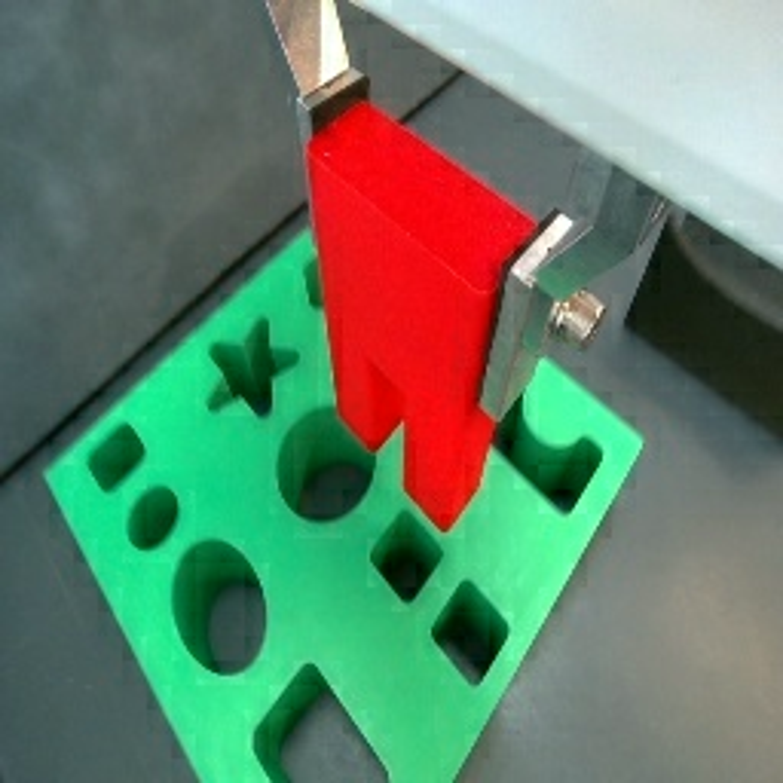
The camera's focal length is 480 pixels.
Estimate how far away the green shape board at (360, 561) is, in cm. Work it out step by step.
Real size ~ 24.2 cm
Opposite edges: (104, 417), (522, 653)
Size in the image = sqrt((522 - 104)**2 + (653 - 417)**2) = 480 px
Distance from the camera = focal length * real size / size in the image = 480 * 24.2 / 480 = 24.2 cm
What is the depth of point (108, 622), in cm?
27.4
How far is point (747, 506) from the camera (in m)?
0.28
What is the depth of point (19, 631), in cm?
27.4
